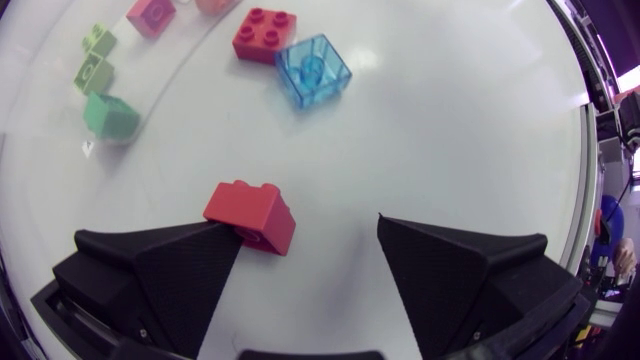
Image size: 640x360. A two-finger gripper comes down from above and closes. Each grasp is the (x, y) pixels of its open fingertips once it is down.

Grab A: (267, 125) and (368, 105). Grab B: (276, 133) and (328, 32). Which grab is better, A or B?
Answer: B

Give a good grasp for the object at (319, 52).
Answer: [[268, 96], [348, 62]]

